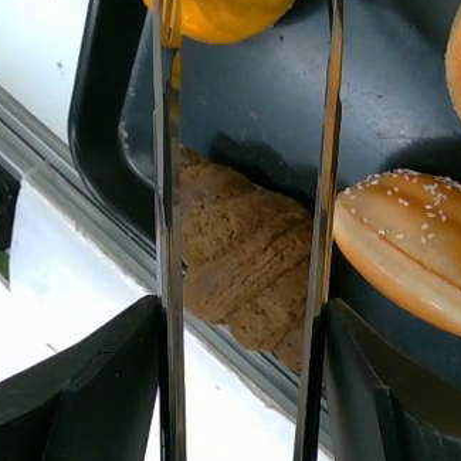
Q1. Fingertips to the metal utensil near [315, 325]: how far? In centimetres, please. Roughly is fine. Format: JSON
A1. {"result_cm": 2}

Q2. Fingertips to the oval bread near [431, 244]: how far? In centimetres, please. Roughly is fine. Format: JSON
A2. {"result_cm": 7}

